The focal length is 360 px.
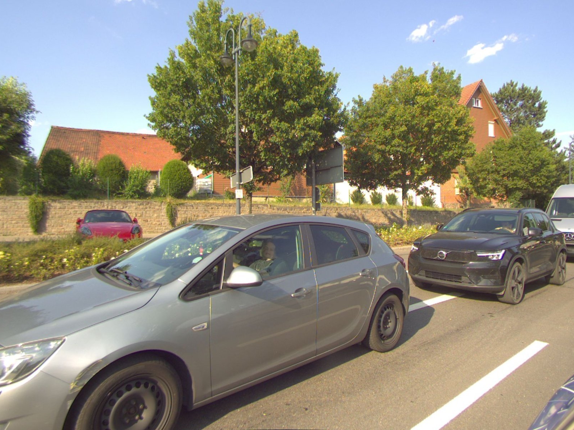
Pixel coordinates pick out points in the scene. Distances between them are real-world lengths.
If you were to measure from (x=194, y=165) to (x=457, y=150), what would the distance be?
12.2 meters

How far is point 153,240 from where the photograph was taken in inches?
138

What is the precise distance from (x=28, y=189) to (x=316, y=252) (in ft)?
68.8

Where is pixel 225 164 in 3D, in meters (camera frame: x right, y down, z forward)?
(-2.79, -2.22, 16.21)

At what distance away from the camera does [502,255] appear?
5830 millimetres

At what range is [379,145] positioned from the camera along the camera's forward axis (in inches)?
655

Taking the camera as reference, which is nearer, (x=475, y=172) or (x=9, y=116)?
(x=9, y=116)

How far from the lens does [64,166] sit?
20.2 m

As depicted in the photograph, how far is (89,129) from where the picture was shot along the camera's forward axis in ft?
134

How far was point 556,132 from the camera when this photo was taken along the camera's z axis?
39146mm

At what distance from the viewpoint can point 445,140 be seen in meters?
16.8

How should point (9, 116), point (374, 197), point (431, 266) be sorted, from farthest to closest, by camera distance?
point (374, 197), point (9, 116), point (431, 266)

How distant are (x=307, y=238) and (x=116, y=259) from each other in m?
1.86

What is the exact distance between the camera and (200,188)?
25573 millimetres

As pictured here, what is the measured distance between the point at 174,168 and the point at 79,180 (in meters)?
5.29

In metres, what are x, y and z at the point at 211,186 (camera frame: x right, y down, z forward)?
(-5.50, -2.02, 26.00)

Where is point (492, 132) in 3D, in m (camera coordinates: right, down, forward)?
(21.51, -8.27, 37.21)

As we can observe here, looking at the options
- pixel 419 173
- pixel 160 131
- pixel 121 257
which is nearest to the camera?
pixel 121 257

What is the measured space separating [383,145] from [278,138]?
22.5 feet

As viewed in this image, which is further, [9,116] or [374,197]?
[374,197]

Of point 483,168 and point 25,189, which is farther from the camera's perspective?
point 483,168

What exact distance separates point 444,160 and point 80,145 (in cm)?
3567

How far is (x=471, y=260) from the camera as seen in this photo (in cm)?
596
